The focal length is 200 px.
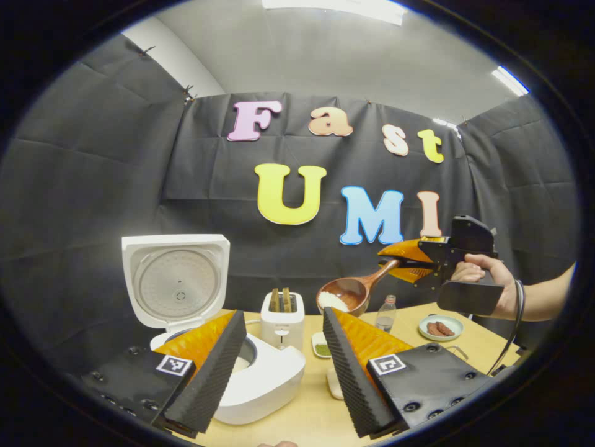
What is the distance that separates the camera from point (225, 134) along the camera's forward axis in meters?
0.989

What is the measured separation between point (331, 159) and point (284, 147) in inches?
10.56

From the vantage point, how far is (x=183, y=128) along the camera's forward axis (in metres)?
0.948

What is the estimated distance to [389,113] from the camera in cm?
106.8

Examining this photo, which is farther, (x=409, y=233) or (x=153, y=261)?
(x=409, y=233)

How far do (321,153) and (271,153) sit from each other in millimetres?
274

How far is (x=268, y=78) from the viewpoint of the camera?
197.2 cm

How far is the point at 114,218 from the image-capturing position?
587mm

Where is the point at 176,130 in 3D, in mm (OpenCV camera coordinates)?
(-737, -668, 940)

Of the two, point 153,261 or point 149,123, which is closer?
point 153,261

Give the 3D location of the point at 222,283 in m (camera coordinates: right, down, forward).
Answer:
(-0.200, 0.185, 0.486)

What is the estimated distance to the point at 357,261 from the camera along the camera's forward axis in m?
0.988

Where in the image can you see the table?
[312, 410]

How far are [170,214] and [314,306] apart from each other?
963mm

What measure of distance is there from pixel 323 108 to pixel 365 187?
62.5 cm

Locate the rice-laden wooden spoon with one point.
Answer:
(346, 293)

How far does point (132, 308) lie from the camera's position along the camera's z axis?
0.621 meters

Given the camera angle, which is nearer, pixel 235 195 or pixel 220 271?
pixel 220 271

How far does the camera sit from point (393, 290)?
3.222 ft
